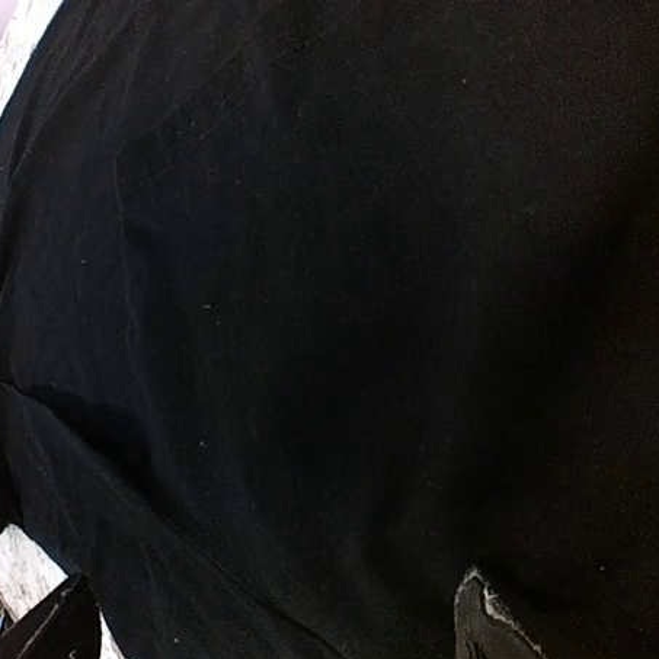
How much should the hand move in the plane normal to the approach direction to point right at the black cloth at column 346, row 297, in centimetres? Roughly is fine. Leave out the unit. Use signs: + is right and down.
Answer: 2, -5
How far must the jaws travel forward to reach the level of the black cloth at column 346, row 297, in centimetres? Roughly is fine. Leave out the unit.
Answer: 4
